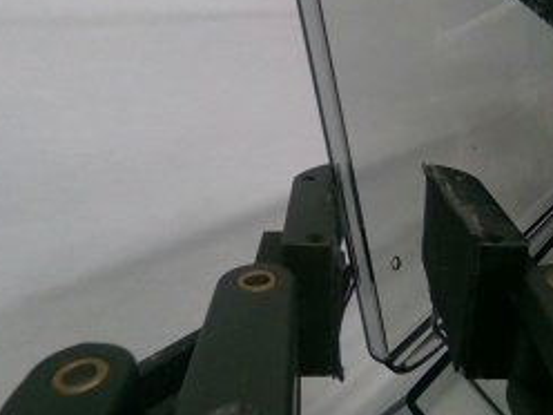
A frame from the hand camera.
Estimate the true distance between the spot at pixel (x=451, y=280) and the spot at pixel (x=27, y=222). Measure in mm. around 116 mm
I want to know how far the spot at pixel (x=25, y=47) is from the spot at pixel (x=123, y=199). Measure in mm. around 77 mm
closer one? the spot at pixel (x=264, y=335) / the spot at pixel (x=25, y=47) the spot at pixel (x=264, y=335)
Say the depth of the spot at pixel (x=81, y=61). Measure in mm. around 192 mm
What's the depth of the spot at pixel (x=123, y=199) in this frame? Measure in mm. around 157 mm
